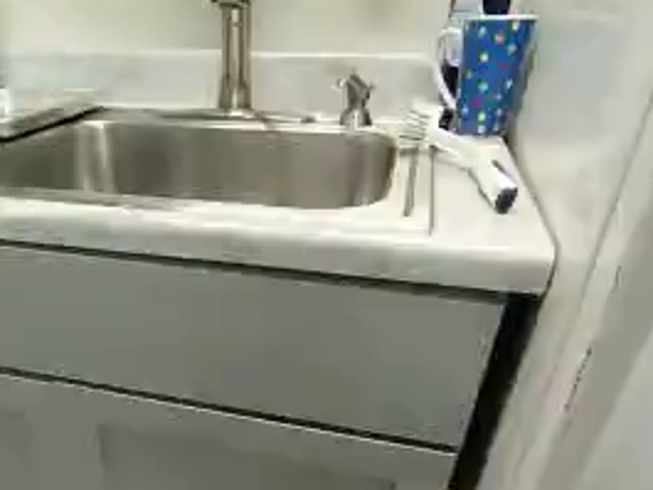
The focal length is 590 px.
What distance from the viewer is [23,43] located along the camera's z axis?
3.638 feet

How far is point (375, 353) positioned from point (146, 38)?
2.594ft

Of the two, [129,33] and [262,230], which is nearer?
[262,230]

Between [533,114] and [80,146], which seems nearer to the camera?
[533,114]

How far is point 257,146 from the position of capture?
3.145 feet

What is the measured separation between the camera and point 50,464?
2.170 feet

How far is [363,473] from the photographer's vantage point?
60.1cm

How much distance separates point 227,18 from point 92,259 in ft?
1.722

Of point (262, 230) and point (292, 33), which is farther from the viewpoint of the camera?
point (292, 33)

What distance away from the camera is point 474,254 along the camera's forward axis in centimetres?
51.6

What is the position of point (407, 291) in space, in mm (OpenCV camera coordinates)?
(68, 43, 530)

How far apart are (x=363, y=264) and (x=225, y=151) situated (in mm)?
506

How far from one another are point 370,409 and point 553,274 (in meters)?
0.195

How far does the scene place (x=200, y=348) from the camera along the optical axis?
57.7 centimetres

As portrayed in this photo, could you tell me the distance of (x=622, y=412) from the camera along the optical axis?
14.23 inches

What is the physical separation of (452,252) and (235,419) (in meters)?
0.271

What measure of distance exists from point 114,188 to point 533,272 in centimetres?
71.8

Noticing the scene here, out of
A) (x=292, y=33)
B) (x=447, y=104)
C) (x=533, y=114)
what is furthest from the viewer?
(x=292, y=33)

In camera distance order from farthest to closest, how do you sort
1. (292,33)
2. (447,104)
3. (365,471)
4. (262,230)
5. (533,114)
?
1. (292,33)
2. (447,104)
3. (533,114)
4. (365,471)
5. (262,230)

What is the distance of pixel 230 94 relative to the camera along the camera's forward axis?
3.283 feet

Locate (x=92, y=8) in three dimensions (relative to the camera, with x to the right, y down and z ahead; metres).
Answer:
(-0.409, -0.406, 1.082)

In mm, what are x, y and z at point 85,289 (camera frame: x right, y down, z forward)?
(-242, 41, 570)

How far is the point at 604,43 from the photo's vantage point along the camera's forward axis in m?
0.523
